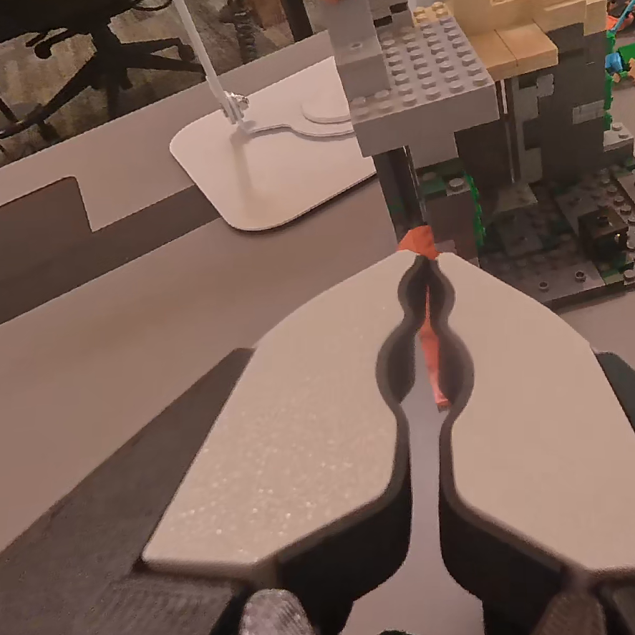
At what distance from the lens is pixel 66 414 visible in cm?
28.5

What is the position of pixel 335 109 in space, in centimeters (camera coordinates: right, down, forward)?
(1.6, -13.7, 37.7)

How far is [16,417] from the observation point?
0.966ft

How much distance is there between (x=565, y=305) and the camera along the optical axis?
22.7cm

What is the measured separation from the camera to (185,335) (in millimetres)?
294

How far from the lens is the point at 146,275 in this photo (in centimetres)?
33.9

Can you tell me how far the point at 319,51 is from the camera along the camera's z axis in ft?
1.574

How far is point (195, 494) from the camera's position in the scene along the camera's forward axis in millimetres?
76

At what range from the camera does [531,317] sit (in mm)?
98

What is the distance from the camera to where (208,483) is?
0.077 m
